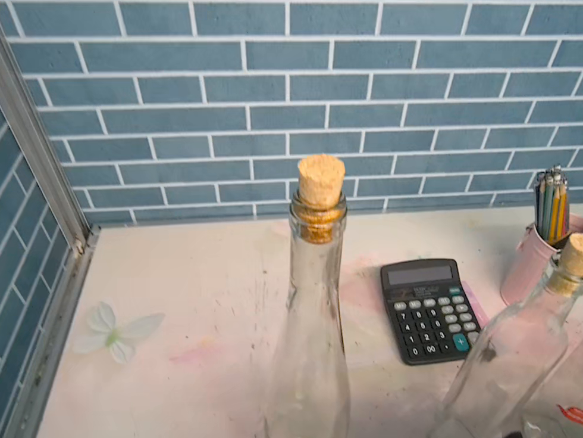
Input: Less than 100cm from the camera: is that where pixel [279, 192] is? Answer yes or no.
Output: Yes
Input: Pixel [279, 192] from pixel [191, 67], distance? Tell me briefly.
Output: As the crow flies, pixel [279, 192] to pixel [191, 67] is 230mm.
